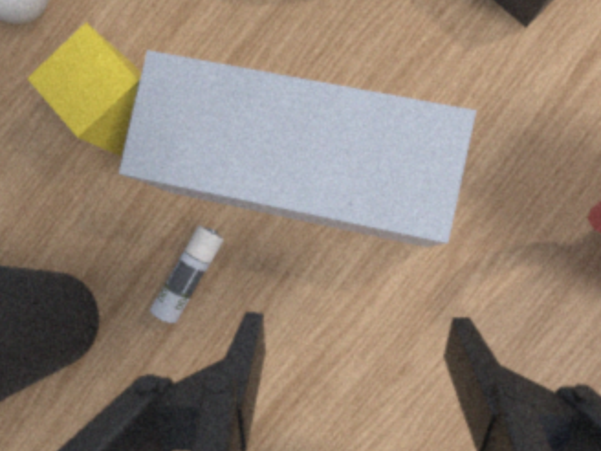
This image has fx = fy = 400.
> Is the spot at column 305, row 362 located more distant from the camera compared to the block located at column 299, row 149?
Yep.
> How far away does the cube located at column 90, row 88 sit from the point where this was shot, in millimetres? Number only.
193
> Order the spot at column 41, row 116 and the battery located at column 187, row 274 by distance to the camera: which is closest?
battery located at column 187, row 274
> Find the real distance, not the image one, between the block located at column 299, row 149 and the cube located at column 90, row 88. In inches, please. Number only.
4.0
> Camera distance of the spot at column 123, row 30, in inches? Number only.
9.3
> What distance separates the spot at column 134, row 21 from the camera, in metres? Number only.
0.236
